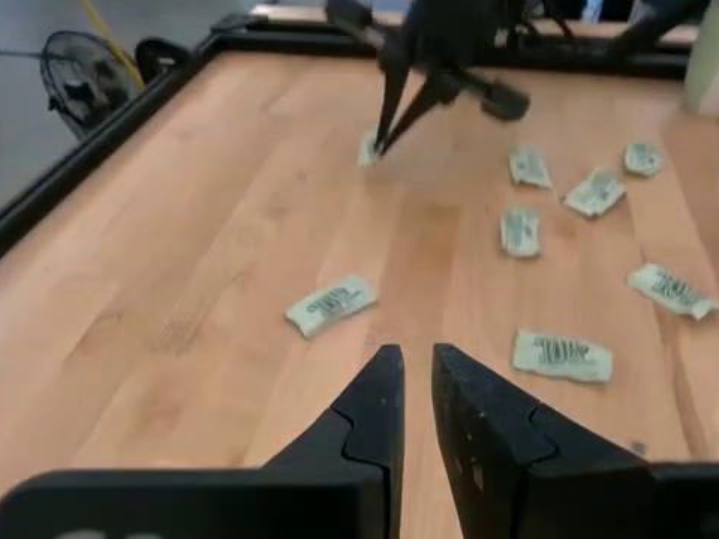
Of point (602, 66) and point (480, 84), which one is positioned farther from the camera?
point (602, 66)

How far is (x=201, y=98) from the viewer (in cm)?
57.4

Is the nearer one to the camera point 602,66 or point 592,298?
point 592,298

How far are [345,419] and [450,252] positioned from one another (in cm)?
31.3

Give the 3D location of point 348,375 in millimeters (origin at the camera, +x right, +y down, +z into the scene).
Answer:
(-7, 65, 300)

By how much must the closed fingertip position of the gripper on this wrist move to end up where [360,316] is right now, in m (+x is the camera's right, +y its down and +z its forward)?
(-0.011, 0.012, 0.223)

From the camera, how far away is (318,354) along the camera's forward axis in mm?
312

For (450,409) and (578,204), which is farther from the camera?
(578,204)

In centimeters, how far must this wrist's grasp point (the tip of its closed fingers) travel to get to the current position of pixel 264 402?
20.1

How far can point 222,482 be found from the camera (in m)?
0.035

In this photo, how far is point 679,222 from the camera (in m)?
0.387

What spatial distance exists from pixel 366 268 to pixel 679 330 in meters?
0.215

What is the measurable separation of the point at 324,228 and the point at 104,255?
6.92 inches

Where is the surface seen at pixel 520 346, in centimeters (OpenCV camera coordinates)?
(10.3, 4.9, 30.8)

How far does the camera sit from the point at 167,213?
0.422 meters

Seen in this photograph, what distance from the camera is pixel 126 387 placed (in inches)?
11.84

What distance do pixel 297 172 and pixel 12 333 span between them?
25.7 cm

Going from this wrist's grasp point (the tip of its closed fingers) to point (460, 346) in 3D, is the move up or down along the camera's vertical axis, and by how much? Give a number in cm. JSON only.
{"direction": "down", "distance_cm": 2.9}

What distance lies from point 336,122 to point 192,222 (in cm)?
19.9

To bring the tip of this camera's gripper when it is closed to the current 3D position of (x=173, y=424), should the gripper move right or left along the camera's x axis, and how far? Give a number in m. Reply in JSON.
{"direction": "left", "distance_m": 0.120}

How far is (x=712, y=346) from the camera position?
0.993ft

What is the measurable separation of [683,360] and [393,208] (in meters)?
0.236

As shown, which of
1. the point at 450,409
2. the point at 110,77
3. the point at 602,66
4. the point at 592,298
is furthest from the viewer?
the point at 110,77

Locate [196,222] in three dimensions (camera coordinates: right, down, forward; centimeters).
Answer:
(-13.7, -4.0, 41.2)

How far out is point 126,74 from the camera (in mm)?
1603

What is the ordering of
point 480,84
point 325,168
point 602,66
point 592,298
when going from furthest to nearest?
point 602,66 → point 325,168 → point 480,84 → point 592,298

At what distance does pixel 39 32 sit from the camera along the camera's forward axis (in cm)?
322.0
